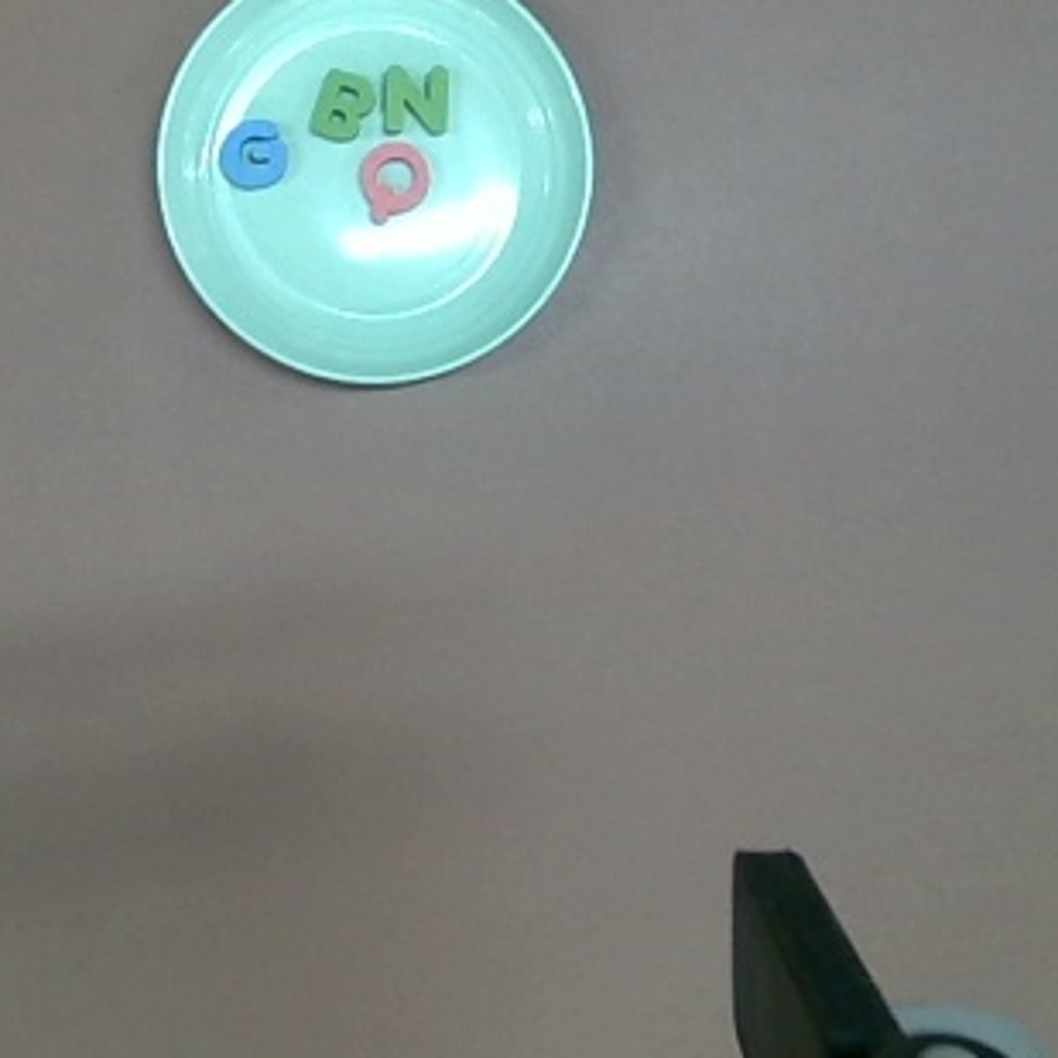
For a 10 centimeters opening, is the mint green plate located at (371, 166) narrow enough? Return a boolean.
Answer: False
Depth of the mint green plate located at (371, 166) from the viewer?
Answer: Around 62.2 centimeters.
